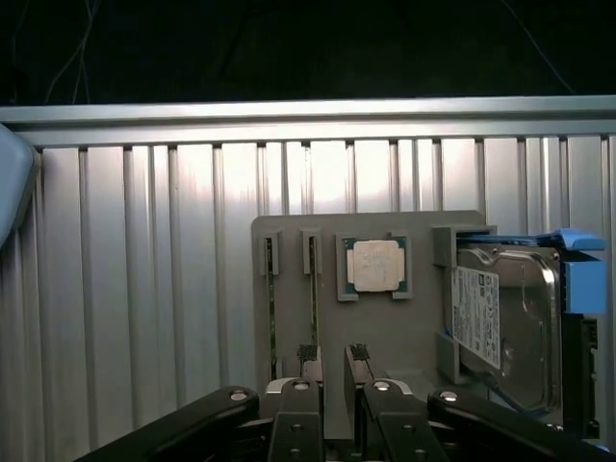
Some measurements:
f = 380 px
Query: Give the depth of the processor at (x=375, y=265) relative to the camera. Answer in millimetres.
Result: 320 millimetres
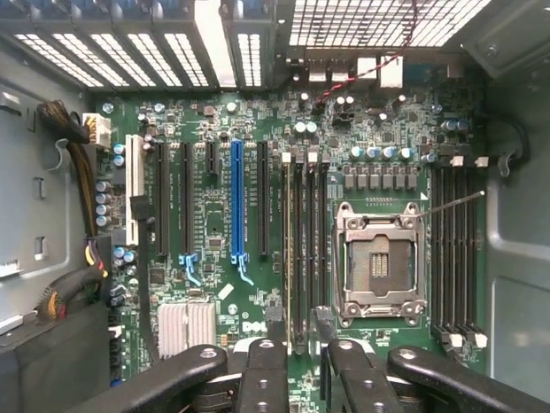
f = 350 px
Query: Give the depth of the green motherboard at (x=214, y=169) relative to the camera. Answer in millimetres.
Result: 276 millimetres
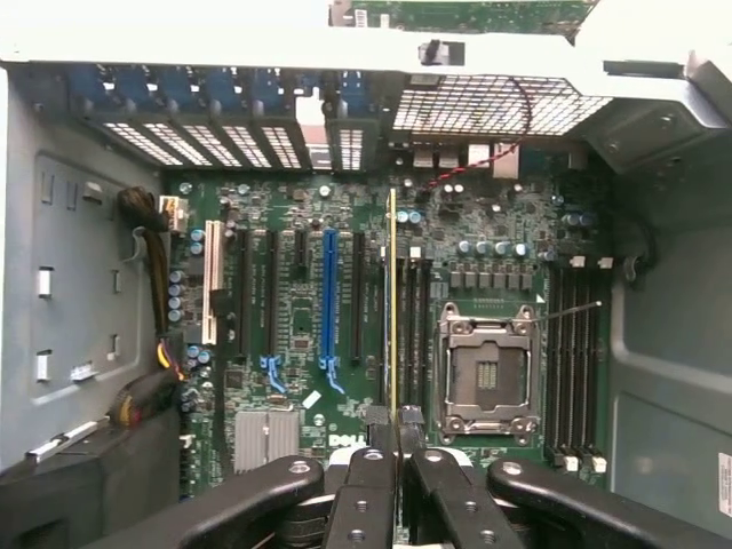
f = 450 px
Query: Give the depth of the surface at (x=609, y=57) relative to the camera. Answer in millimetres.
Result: 196 millimetres
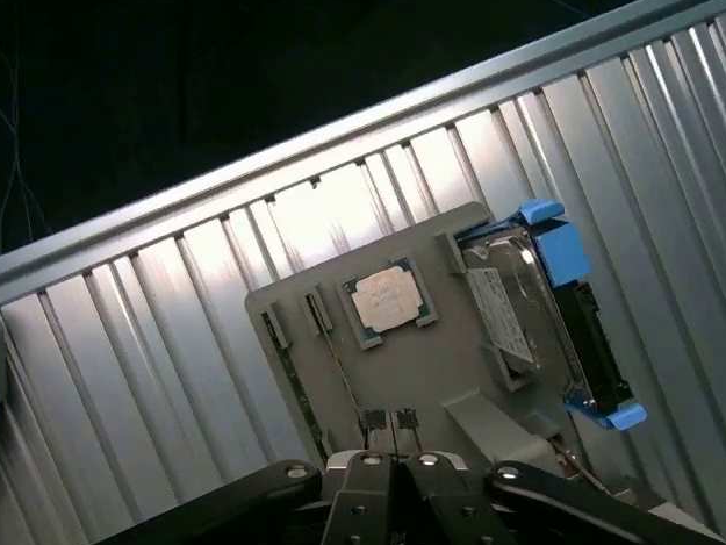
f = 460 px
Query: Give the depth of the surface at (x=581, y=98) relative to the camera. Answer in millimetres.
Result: 380 millimetres
